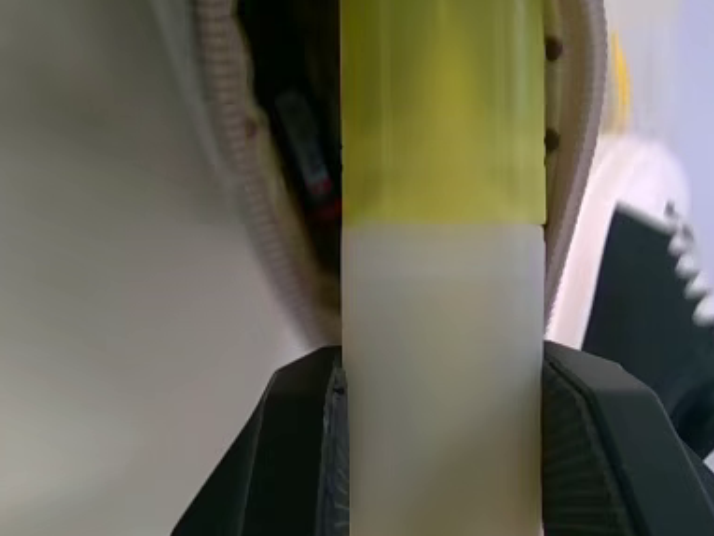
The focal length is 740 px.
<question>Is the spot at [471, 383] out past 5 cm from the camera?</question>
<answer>yes</answer>
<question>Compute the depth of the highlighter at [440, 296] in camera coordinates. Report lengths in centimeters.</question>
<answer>I'd estimate 9 cm.</answer>
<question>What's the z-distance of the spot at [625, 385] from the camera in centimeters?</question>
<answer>Close to 8 cm.</answer>
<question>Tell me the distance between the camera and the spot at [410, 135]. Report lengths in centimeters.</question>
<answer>Roughly 9 cm.</answer>
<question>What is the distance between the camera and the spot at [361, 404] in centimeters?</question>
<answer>9 cm from the camera.</answer>
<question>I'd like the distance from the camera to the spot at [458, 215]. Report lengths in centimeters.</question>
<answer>Roughly 9 cm from the viewpoint.</answer>
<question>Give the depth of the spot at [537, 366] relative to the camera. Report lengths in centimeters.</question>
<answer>About 9 cm from the camera.</answer>
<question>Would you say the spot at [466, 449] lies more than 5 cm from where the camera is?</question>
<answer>yes</answer>
